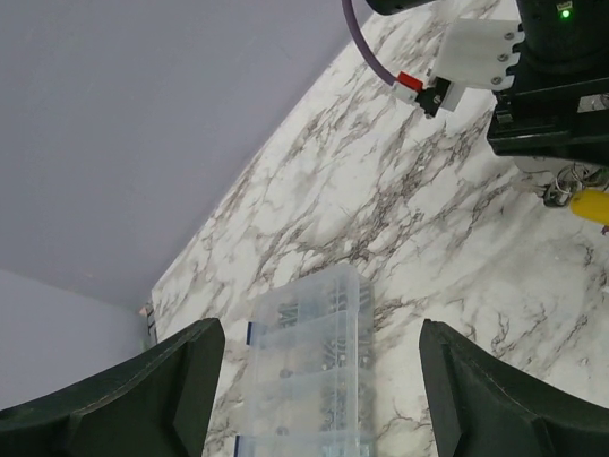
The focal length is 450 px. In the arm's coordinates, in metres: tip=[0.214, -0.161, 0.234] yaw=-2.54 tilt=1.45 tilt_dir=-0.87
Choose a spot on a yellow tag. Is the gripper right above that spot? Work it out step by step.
Yellow tag: pixel (607, 208)
Going straight down, the gripper lands at: (540, 432)
Offset right in the picture: about 0.083 m
Offset up in the picture: about 0.142 m
Picture right, in the arm's axes = (cos(yaw), sin(yaw)) = (cos(-2.54), sin(-2.54)) = (-0.824, -0.566)
Picture up, in the arm's axes = (-sin(yaw), cos(yaw)) = (0.566, -0.824)
Move = offset right * picture right + offset up * picture up = 0.083 * (-0.824, -0.566) + 0.142 * (0.566, -0.824) = (0.012, -0.164) m
New position = tip + move = (0.214, -0.161) + (0.012, -0.164) = (0.226, -0.325) m
Length of the move = sqrt(0.012^2 + (-0.164)^2) = 0.164 m
Lined up (within 0.02 m)? 0.164 >= 0.02, so no
